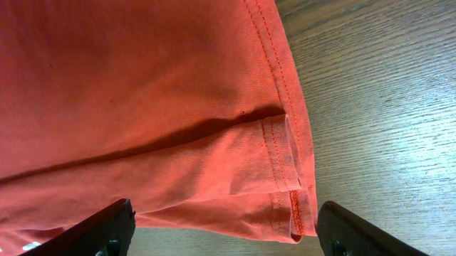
To line the gripper up with the orange cloth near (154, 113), it needs to move 6 centimeters to the left.
Only counting the approach direction, the orange cloth is forward of the fingertip plane by 9 centimeters.
